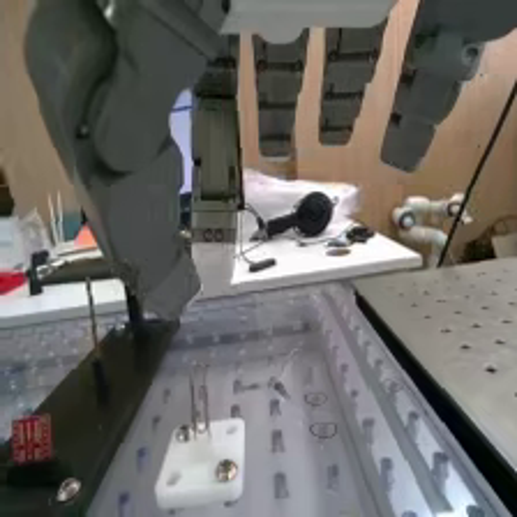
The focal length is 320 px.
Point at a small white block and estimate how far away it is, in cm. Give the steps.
Location: (201, 465)
Edge pixels: (162, 463), (243, 463)
Size in the image = 243 − 162 = 81 px
True size ≈ 4.1 cm
Depth = focal length × true size / size in the image = 320 × 4.1 / 81 = 16.2 cm
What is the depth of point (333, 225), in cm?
105.3
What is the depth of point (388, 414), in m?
0.178
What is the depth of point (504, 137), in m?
2.637
